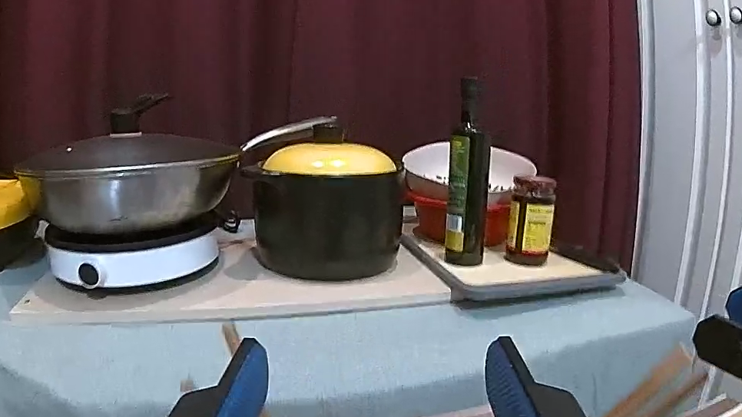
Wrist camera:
distance from camera to the jar	660 mm.
the yellow-lidded pot @ column 328, row 219 width estimate	212 mm.
the wok @ column 132, row 188 z distance from camera	478 mm.
pixel of the blue-covered table	column 378, row 357
